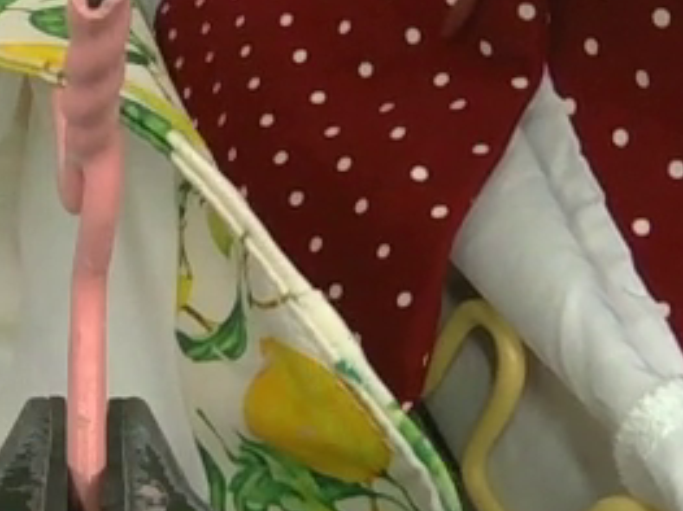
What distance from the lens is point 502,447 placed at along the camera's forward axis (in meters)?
0.221

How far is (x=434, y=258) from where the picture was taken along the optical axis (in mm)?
216

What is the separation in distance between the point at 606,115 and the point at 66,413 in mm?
125

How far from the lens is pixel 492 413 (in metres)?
0.218

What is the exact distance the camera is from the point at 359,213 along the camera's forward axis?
225 millimetres

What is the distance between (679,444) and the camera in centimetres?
18.0

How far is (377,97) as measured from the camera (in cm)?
23.0

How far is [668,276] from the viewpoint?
211 millimetres

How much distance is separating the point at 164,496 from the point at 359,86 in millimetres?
143

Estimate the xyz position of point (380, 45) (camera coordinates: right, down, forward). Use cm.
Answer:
(0.7, -4.2, 23.2)

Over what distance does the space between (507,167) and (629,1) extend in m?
0.035

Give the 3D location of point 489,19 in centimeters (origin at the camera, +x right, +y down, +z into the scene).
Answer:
(2.6, -4.4, 22.2)

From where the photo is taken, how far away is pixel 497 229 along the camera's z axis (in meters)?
0.214
